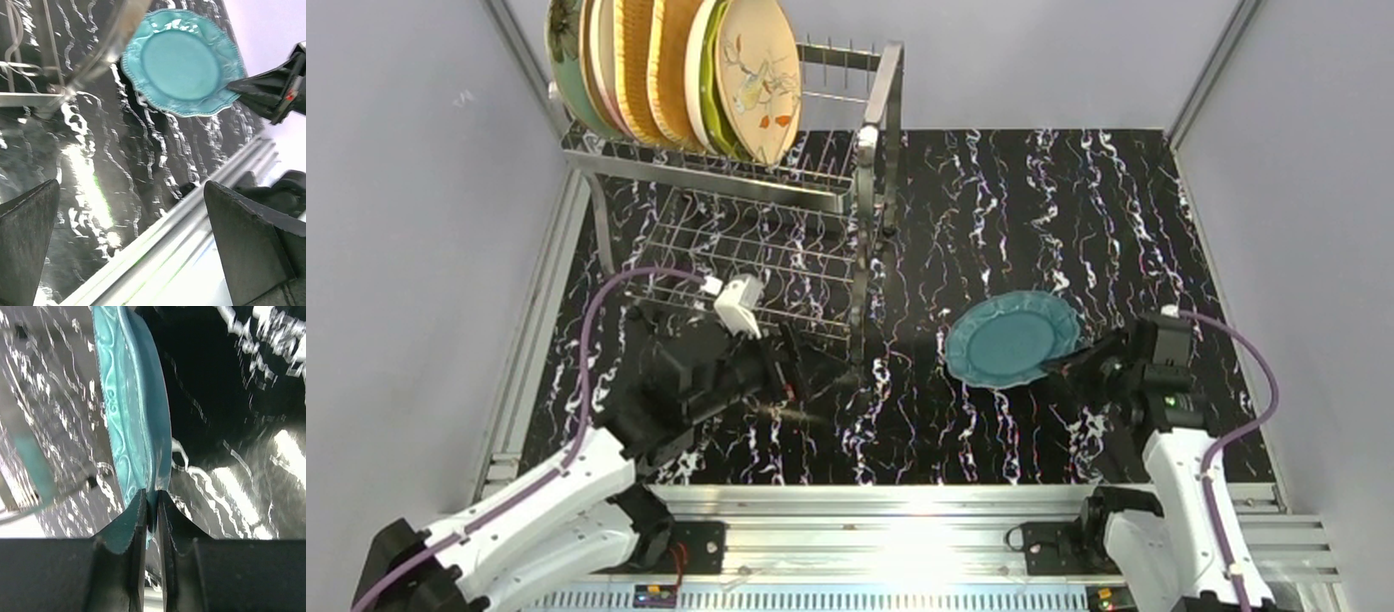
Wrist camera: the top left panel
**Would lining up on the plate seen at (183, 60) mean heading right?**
yes

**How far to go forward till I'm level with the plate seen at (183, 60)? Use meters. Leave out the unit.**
0.305

